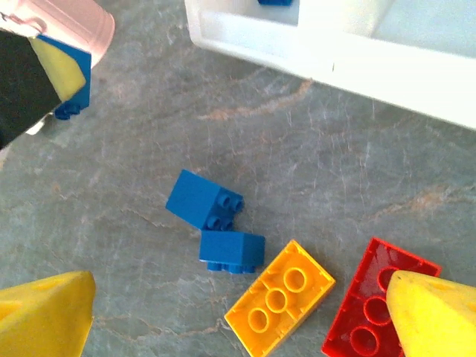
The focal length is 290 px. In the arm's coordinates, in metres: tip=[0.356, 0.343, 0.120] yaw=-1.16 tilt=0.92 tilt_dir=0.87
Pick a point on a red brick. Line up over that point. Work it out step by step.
Red brick: at (375, 298)
Going straight down, the gripper lands at: (316, 282)
Error right in the image ≈ 0.030 m
Error up in the image ≈ -0.007 m
Image right, in the arm's axes = (cos(yaw), sin(yaw)) = (cos(-1.16), sin(-1.16)) = (0.399, -0.917)
Image up, in the arm's axes = (-sin(yaw), cos(yaw)) = (0.917, 0.399)
Move = error right * image right + error up * image up = 0.030 * (0.399, -0.917) + (-0.007) * (0.917, 0.399) = (0.006, -0.030) m
New position = tip + move = (0.356, 0.343) + (0.006, -0.030) = (0.362, 0.313) m
Length of the move = sqrt(0.006^2 + (-0.030)^2) = 0.031 m
Lined up to begin with (within 0.02 m)? 0.031 >= 0.02, so no
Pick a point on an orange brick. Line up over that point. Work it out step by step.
Orange brick: at (279, 298)
Going straight down, the gripper lands at: (316, 282)
Error right in the image ≈ -0.022 m
Error up in the image ≈ -0.009 m
Image right, in the arm's axes = (cos(yaw), sin(yaw)) = (cos(-1.16), sin(-1.16)) = (0.399, -0.917)
Image up, in the arm's axes = (-sin(yaw), cos(yaw)) = (0.917, 0.399)
Move = error right * image right + error up * image up = -0.022 * (0.399, -0.917) + (-0.009) * (0.917, 0.399) = (-0.017, 0.017) m
New position = tip + move = (0.356, 0.343) + (-0.017, 0.017) = (0.339, 0.360) m
Length of the move = sqrt((-0.017)^2 + 0.017^2) = 0.024 m
Lined up to begin with (within 0.02 m)? 0.024 >= 0.02, so no
